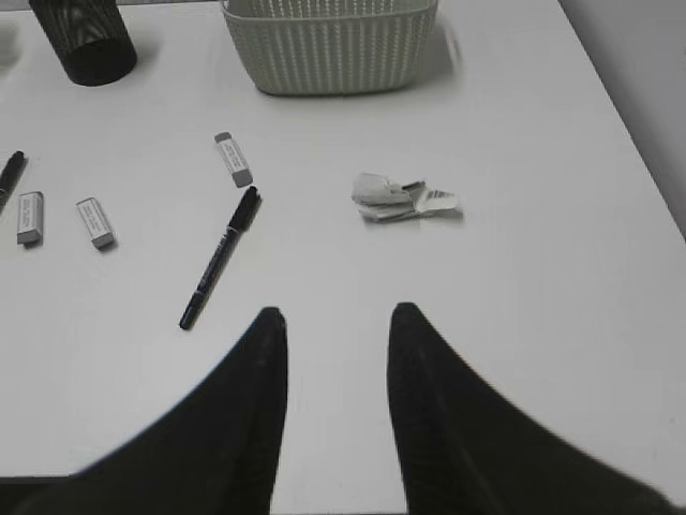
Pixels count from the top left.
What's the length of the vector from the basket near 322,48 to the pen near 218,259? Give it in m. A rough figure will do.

Somewhere around 0.21 metres.

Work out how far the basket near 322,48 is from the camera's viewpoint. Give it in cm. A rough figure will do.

Maybe 47 centimetres.

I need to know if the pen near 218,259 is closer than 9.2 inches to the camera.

no

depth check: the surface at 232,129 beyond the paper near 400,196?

yes

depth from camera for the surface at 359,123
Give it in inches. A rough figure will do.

Its depth is about 19 inches.

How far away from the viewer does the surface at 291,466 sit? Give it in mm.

Looks like 314 millimetres.

